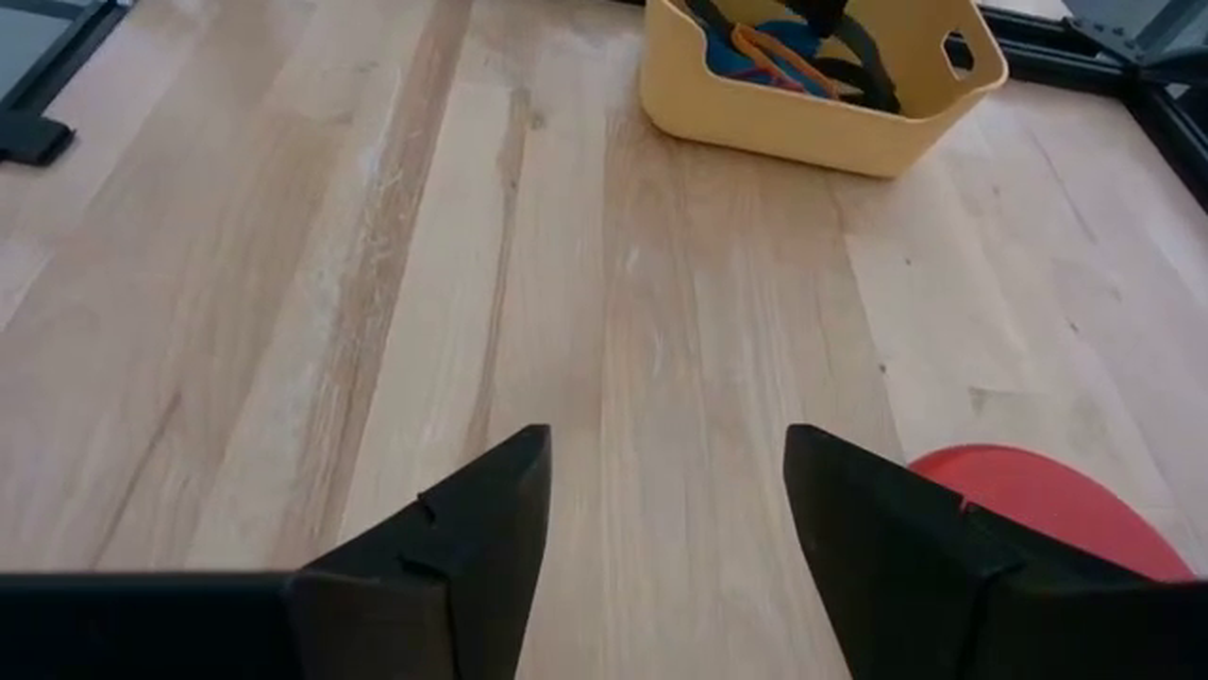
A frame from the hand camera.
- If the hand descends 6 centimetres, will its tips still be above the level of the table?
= yes
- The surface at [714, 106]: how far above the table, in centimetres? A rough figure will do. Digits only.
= 3
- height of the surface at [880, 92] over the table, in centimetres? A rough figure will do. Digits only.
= 2
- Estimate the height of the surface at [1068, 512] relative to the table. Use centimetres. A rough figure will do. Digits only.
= 3
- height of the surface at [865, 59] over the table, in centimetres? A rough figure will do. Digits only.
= 3
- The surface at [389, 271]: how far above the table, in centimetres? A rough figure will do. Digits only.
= 0
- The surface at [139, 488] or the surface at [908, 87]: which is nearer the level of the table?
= surface at [139, 488]
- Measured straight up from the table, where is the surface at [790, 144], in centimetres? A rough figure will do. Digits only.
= 2
